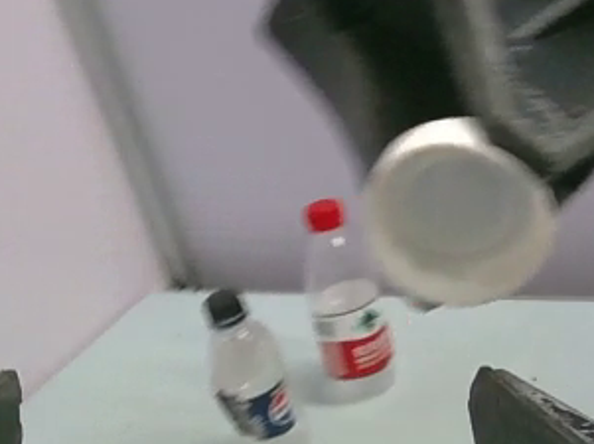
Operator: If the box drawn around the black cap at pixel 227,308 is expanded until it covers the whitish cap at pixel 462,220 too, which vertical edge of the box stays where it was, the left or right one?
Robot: Left
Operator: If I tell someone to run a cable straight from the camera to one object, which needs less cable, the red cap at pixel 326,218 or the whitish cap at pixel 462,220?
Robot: The whitish cap
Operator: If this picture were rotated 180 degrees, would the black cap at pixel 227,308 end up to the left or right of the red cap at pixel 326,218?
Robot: Right
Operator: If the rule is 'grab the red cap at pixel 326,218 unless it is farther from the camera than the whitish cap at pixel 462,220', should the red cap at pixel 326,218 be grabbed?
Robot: No
